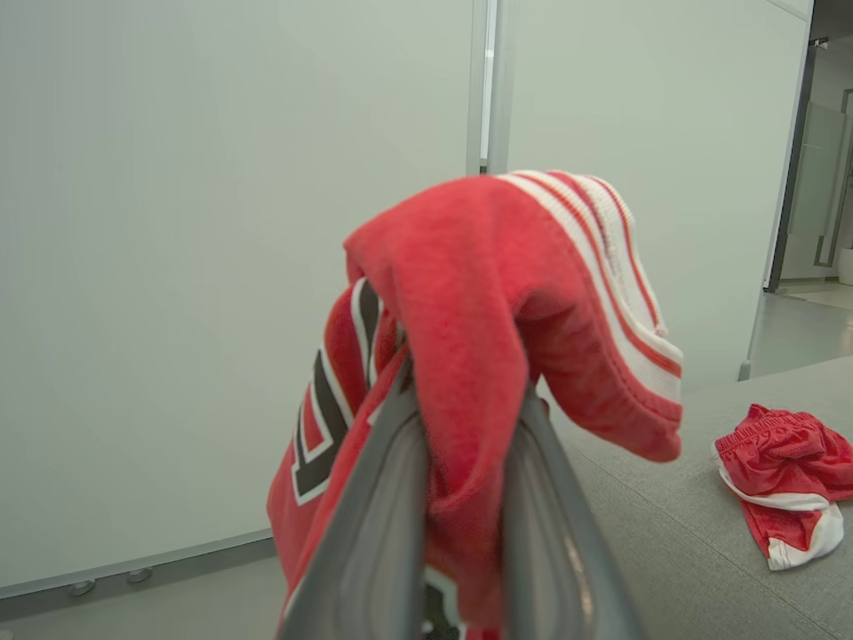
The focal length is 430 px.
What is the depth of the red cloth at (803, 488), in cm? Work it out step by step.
True size ≈ 16.8 cm
Opposite edges: (757, 404), (835, 546)
Apparent size = sqrt((835 - 757)^2 + (546 - 404)^2) = 162 px
Depth = focal length * true size / apparent size = 430 * 16.8 / 162 = 44.6 cm
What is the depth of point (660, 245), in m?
1.08
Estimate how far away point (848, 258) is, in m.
4.24
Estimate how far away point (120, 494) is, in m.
0.66
